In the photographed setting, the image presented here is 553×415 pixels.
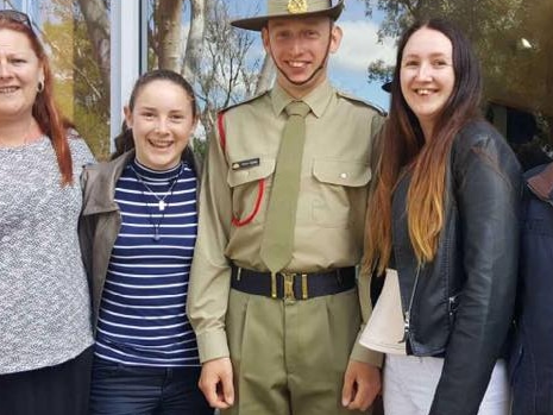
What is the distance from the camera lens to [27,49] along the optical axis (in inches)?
70.3

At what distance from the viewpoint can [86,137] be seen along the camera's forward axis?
3.08m

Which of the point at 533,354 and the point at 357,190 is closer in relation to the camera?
the point at 533,354

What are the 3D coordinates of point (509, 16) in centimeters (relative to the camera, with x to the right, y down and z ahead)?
(121, -99, 367)

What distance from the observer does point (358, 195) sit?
1.93 metres

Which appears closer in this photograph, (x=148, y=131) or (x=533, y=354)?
(x=533, y=354)

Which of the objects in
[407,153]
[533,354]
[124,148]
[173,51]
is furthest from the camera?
[173,51]

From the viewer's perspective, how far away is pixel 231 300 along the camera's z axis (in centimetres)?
198

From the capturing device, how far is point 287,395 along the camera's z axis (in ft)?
6.50

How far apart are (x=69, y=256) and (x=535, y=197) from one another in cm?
112

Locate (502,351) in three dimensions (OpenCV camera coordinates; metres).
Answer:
(0.50, 0.32, 1.59)

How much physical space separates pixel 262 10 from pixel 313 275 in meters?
1.77

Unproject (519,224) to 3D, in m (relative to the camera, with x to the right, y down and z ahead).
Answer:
(0.52, 0.04, 1.53)

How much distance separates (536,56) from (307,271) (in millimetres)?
2139

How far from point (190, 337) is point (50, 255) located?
423 mm

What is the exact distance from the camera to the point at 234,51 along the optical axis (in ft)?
11.1

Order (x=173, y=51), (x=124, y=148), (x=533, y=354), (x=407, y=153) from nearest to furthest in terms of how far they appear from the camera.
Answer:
(x=533, y=354) → (x=407, y=153) → (x=124, y=148) → (x=173, y=51)

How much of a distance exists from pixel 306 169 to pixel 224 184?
0.23 metres

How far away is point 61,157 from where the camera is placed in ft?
6.14

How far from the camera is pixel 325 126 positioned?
1.98 metres

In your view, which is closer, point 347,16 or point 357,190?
point 357,190

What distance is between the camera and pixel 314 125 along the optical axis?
1.98m

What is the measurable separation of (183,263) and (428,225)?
69 cm
